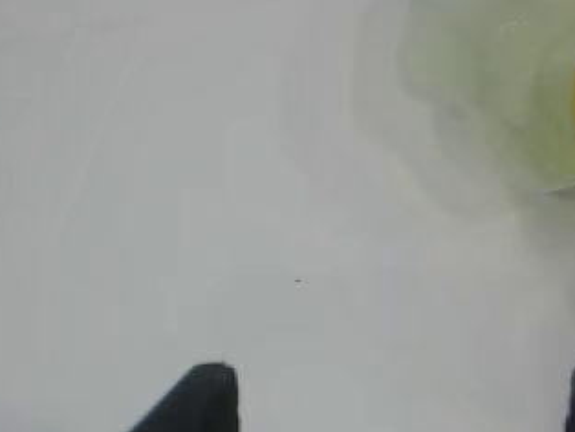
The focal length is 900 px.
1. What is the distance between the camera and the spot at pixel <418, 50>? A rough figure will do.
roughly 16 in
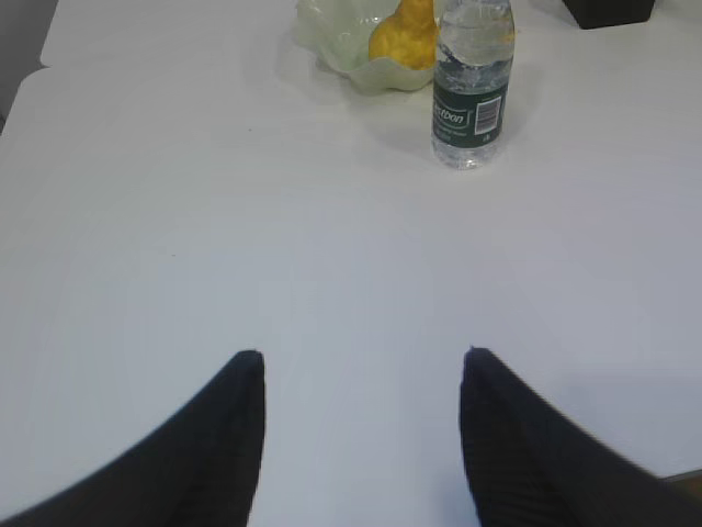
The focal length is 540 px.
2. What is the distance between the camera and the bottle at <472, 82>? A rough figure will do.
roughly 16 in
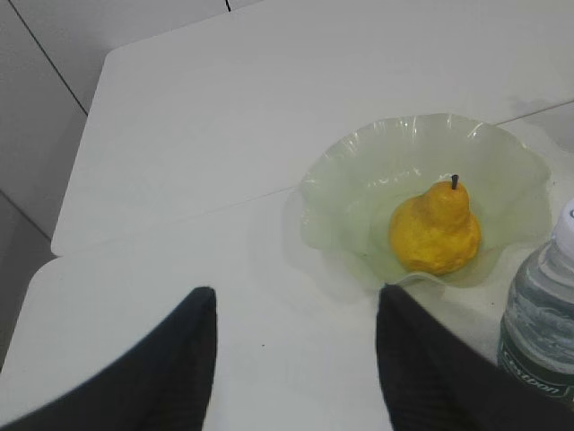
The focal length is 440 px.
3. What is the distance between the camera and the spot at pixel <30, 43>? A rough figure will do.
roughly 36 in
